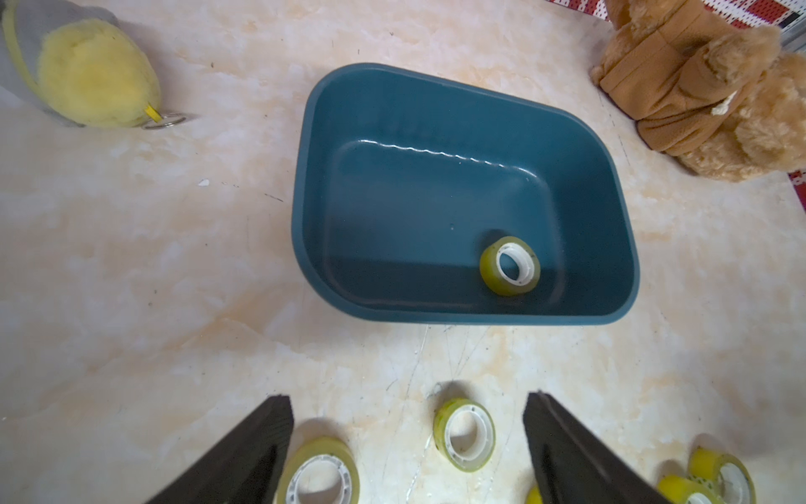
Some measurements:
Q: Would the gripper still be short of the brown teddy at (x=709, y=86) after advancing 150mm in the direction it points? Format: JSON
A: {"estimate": true}
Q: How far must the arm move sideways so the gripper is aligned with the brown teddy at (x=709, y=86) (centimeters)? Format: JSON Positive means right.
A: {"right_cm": 29.7}
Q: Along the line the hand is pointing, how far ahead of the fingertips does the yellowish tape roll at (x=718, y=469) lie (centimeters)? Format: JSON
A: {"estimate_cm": 7.2}
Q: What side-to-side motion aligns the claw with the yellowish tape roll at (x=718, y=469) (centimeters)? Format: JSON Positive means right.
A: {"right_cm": 26.5}
